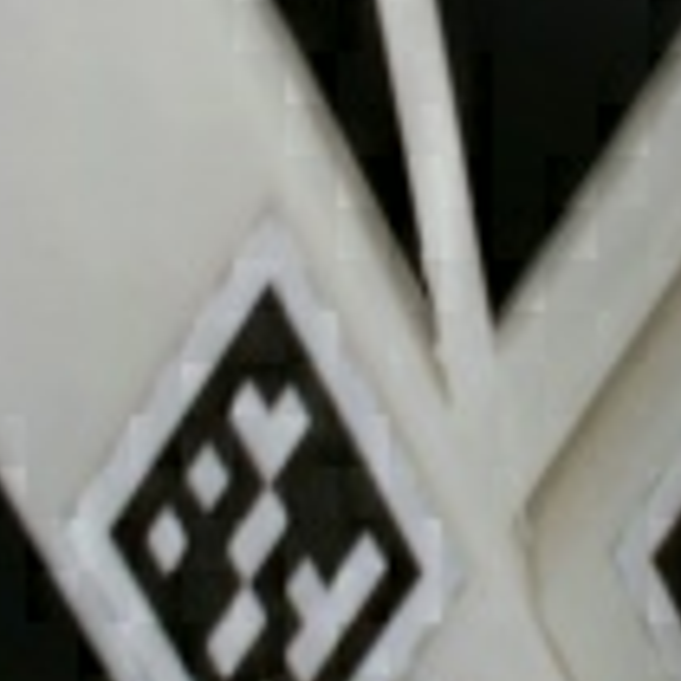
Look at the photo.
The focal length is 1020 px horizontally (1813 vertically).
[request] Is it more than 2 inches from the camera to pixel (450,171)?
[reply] yes
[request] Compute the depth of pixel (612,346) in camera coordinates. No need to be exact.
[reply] Pixel (612,346) sits about 4 inches away.
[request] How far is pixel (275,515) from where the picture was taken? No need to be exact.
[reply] 4 inches or so.
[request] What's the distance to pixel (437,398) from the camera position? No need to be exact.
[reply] About 4 inches.
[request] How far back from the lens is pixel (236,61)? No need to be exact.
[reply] Around 3 inches.
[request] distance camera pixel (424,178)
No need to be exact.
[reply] Close to 4 inches.
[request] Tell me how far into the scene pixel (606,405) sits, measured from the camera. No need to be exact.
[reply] Roughly 4 inches.
